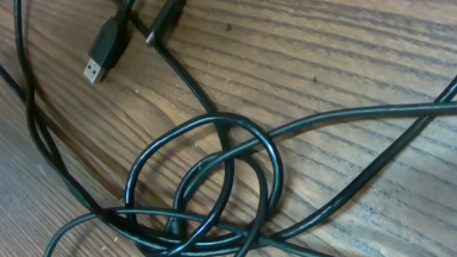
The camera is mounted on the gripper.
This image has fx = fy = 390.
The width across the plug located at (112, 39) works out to 0.7 in.
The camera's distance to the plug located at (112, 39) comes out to 9.0 in.
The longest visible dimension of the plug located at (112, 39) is 1.7 in.
